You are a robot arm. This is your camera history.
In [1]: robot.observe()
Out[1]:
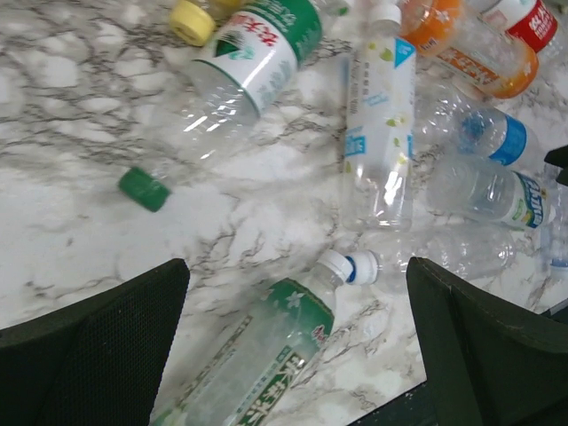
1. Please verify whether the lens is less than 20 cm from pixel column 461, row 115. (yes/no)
no
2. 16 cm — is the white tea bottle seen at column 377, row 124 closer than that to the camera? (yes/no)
no
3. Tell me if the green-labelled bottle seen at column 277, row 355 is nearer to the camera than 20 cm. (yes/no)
no
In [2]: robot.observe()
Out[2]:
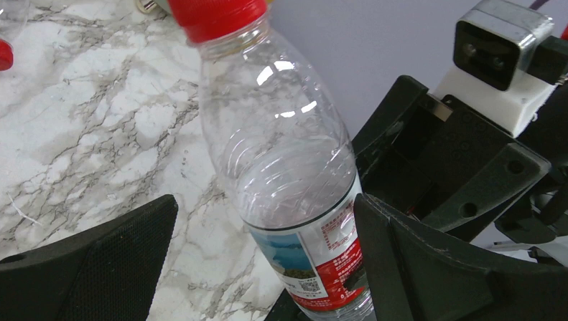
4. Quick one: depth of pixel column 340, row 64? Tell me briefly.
70.8 cm from the camera.
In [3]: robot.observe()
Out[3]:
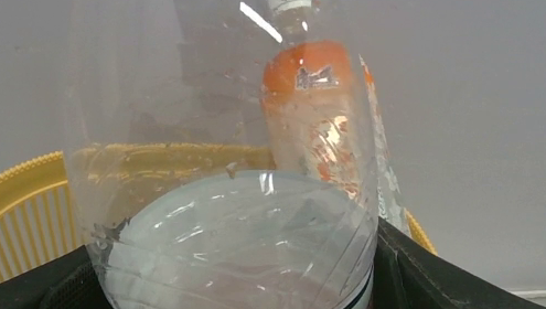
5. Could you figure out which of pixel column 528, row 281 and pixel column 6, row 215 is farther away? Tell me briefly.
Farther: pixel column 528, row 281
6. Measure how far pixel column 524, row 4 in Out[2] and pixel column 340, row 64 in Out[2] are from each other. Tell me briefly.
Around 33.2 cm.
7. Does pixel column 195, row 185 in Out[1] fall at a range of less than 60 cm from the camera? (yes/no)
yes
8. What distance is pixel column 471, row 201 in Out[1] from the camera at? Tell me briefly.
Around 38.2 cm.
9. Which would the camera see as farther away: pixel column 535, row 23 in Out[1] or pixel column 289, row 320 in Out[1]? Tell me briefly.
Pixel column 535, row 23 in Out[1].
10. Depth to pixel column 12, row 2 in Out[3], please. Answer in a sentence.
The depth is 27.2 cm.
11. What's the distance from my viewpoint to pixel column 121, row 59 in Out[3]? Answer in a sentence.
The camera is 30.9 cm from pixel column 121, row 59 in Out[3].
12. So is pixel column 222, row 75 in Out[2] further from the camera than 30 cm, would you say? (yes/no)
no
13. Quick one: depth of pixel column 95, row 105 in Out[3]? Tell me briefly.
About 32.4 cm from the camera.
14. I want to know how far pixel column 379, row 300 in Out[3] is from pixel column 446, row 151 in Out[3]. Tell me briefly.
Just about 32.4 cm.
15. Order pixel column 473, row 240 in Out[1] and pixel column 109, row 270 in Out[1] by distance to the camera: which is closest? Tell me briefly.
Looks like pixel column 109, row 270 in Out[1].
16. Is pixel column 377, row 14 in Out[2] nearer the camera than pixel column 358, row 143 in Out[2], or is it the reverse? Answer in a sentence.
I'd say pixel column 358, row 143 in Out[2].
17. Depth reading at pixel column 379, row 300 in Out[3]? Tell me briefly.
12.0 cm.
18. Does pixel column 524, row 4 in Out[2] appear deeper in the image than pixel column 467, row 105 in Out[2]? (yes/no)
yes
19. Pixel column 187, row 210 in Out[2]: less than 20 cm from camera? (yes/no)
no
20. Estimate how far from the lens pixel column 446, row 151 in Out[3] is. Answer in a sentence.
Its depth is about 41.7 cm.
